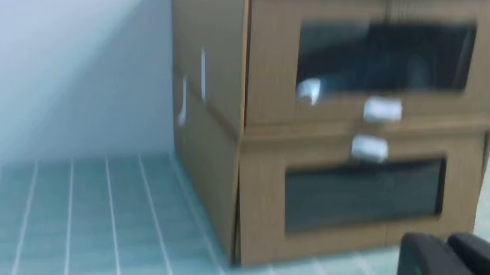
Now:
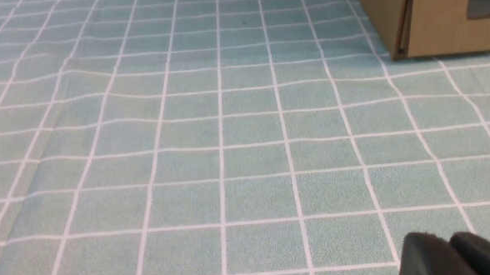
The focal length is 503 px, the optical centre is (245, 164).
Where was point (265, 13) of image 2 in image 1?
[116, 220]
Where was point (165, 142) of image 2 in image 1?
out of view
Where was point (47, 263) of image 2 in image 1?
out of view
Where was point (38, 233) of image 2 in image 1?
out of view
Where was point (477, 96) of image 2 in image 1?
out of view
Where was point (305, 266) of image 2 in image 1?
out of view
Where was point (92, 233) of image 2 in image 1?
out of view
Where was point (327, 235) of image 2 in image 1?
out of view
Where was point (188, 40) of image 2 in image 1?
[36, 253]
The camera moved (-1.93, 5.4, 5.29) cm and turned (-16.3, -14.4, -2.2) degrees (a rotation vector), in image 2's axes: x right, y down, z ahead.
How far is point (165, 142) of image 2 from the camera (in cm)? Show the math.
Same point in image 1: out of view, so can't triangulate
Estimated depth ≈ 37.7 cm
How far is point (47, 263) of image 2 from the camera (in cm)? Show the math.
Same point in image 1: out of view, so can't triangulate
Estimated depth ≈ 29.3 cm
